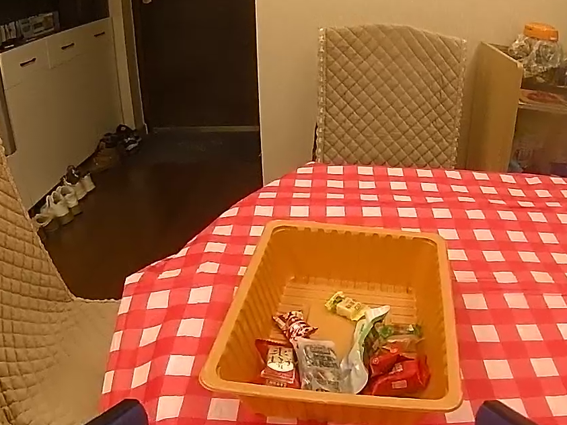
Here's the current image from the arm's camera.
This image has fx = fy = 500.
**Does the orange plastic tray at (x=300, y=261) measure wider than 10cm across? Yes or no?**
Yes

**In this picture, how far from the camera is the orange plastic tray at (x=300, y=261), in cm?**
61.3cm

